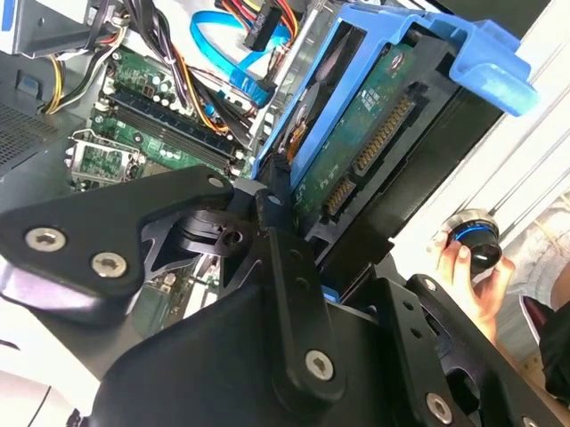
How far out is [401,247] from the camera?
0.49 m

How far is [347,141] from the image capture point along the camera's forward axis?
0.12 meters

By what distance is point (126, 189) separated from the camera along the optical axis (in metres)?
0.09

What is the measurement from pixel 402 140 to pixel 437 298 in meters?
0.05

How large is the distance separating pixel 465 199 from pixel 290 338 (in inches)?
17.65

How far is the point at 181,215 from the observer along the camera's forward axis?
0.10 meters

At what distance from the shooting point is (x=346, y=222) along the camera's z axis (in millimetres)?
110

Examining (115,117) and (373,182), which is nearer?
(373,182)

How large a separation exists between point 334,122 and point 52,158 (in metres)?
0.33

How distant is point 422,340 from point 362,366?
0.02 metres

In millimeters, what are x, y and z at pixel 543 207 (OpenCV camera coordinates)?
(336, -5, 450)

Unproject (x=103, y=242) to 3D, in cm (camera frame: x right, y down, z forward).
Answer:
(-3.5, 0.6, 6.9)

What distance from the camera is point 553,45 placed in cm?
35.4

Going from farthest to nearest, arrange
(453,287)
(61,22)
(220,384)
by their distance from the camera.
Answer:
(453,287)
(61,22)
(220,384)

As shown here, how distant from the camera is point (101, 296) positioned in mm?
60

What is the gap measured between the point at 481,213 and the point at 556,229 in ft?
1.14

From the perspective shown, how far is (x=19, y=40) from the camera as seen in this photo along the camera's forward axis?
0.693ft

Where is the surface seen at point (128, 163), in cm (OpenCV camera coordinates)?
(-17.5, -5.5, 39.9)

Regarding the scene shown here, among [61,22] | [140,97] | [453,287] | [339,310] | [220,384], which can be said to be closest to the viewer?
[220,384]

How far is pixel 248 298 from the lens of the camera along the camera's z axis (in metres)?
0.08

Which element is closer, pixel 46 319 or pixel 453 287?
pixel 46 319

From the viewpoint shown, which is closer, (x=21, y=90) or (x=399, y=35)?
(x=399, y=35)

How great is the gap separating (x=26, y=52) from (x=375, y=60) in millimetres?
224
